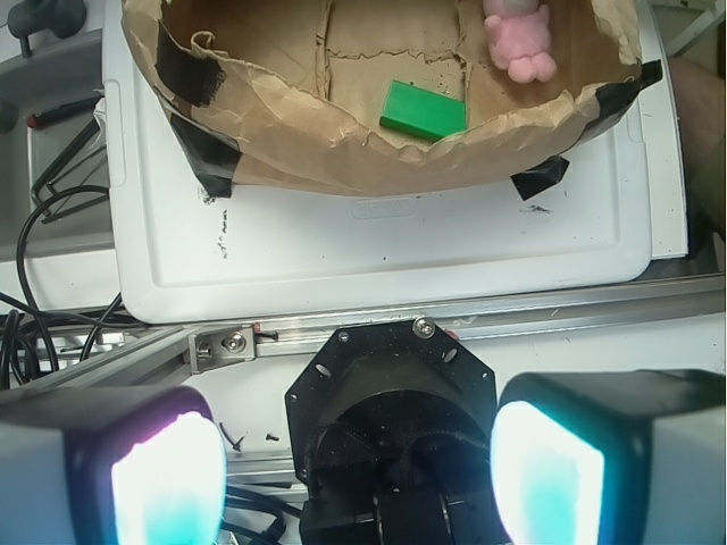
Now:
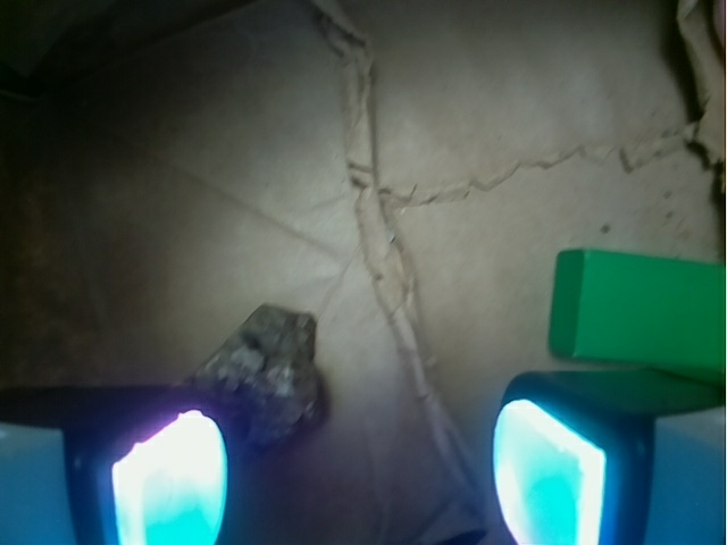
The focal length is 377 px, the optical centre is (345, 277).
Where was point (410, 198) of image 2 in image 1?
[337, 54]
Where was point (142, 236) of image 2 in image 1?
[232, 47]
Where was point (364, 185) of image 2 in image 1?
[320, 44]
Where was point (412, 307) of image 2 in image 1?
[329, 94]
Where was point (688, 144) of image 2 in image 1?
[454, 55]
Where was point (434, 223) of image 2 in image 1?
[345, 66]
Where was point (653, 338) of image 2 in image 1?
[413, 117]
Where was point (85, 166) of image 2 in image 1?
[215, 16]
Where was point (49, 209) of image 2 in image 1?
[197, 28]
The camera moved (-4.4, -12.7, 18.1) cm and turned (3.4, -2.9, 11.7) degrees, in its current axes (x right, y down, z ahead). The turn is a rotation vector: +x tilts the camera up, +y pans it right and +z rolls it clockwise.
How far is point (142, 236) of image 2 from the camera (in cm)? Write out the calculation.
Same point in image 1: (232, 47)
Lens distortion: too large to triangulate
Depth by eye: about 11.1 cm
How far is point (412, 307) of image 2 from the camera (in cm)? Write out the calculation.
Same point in image 1: (329, 94)
Lens distortion: small
Corrected for the turn = (329, 94) rotated by (-3.4, 2.9, -11.7) degrees = (315, 126)
Disparity in y = 126 - 307 = -181 px
Pixels from centre = 126 - 277 = -151 px
Depth = (focal length * move down - pixels from centre * move ahead) / disparity = (377 * (-12.7) - (-151) * 18.1) / (-181) = (-4787.9 - (-2733.1)) / (-181) = -2054.8 / (-181) = 11.4 cm
